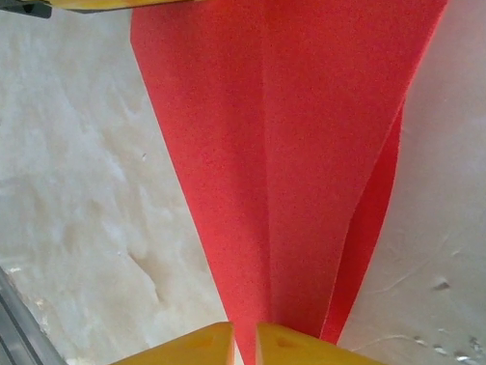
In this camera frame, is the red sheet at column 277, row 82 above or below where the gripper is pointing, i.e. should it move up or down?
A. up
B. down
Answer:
A.
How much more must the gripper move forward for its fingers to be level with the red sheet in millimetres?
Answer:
28 mm
